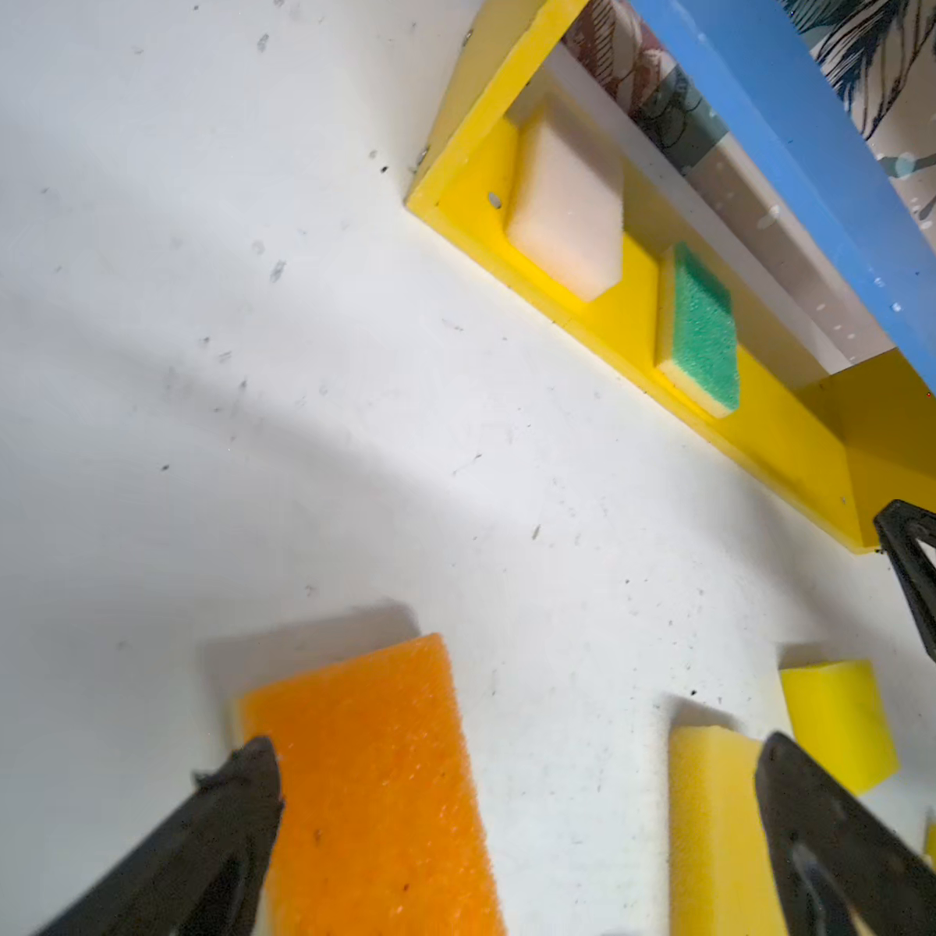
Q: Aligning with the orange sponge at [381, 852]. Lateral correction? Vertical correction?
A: left: 4.1 centimeters, down: 8.9 centimeters
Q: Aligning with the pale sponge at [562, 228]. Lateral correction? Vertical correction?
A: right: 3.1 centimeters, up: 6.2 centimeters
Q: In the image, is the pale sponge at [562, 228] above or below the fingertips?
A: above
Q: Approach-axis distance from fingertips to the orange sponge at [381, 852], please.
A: 3.4 centimeters
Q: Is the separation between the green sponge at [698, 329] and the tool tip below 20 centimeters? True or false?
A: false
